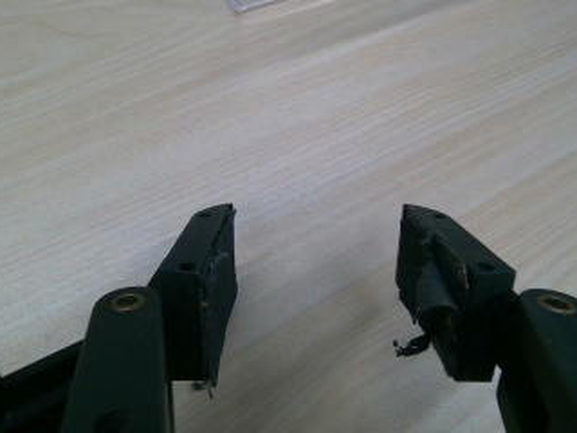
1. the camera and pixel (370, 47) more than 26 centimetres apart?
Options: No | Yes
No
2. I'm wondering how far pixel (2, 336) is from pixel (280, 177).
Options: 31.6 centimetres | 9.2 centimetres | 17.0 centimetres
9.2 centimetres
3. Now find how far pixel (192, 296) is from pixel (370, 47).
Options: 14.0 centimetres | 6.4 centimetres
14.0 centimetres
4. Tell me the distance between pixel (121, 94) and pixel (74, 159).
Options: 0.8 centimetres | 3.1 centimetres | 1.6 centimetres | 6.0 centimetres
3.1 centimetres
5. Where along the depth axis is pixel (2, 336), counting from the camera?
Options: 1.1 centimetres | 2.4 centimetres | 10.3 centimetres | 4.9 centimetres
10.3 centimetres
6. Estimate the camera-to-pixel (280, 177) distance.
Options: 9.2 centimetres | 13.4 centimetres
13.4 centimetres
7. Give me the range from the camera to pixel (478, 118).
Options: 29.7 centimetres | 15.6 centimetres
15.6 centimetres
